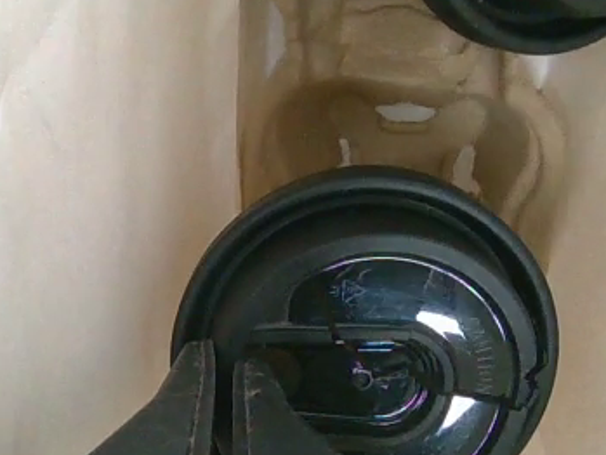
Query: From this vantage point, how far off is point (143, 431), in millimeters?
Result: 91 mm or so.
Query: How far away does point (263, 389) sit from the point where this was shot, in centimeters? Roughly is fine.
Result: About 11 cm from the camera.
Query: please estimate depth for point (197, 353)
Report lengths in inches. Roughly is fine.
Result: Somewhere near 5 in.
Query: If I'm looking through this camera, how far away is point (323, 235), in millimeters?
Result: It's roughly 140 mm from the lens.
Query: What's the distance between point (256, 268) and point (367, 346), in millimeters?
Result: 28 mm or so.
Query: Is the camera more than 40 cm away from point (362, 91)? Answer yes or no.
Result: no
